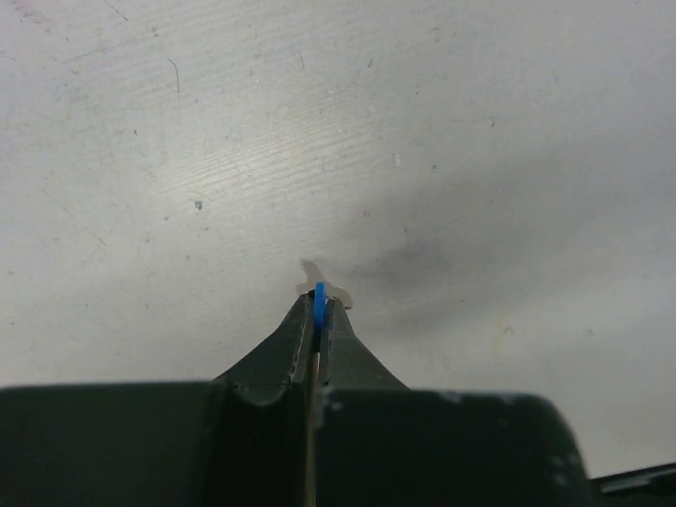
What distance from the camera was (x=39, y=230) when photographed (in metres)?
0.24

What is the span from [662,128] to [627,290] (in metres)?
0.09

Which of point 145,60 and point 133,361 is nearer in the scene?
point 145,60

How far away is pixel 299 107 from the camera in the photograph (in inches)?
8.87

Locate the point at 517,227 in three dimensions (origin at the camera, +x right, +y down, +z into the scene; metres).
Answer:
(0.101, -0.017, 0.231)

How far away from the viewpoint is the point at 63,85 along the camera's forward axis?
22.9 centimetres

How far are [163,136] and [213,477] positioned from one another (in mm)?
230

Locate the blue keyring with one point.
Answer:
[319,301]

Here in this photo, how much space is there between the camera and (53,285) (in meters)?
0.25

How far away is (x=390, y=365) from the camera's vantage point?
24.8cm

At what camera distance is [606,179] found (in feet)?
0.74

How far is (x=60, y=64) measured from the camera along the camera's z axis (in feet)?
0.74

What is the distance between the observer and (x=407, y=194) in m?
0.23

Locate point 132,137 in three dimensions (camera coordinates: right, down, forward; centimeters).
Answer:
(-11.4, -6.8, 23.2)

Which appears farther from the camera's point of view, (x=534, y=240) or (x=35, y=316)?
(x=35, y=316)

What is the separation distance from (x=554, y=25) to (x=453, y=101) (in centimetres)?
6.3

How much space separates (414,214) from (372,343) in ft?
0.26

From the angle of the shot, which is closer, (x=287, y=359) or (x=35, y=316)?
(x=287, y=359)
